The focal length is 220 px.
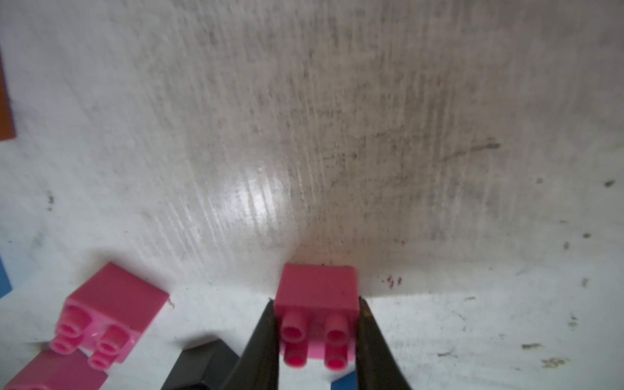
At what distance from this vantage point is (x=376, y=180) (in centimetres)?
8.1

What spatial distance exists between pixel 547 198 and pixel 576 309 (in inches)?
2.52

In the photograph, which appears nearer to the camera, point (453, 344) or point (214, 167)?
point (214, 167)

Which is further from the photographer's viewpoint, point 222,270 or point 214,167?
point 222,270

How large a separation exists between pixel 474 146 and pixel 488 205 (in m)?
0.024

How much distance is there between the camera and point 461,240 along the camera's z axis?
8.9cm

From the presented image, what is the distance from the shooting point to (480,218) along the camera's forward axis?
8.5 centimetres

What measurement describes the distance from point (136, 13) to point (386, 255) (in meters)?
0.115

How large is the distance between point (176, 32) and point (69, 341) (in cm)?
13.3

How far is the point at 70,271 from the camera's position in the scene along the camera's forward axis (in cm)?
10.6

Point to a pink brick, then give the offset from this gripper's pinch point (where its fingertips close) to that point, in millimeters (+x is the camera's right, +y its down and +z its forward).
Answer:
(317, 304), offset (-1, -11, -13)

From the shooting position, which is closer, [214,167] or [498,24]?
[498,24]

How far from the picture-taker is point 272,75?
68 millimetres

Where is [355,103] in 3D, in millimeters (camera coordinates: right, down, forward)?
(12, -26, 70)

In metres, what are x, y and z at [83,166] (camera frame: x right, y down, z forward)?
(-0.089, -0.009, 0.083)

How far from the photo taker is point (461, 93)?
68 millimetres

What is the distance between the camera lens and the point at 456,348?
11.6cm

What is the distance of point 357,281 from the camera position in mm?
100
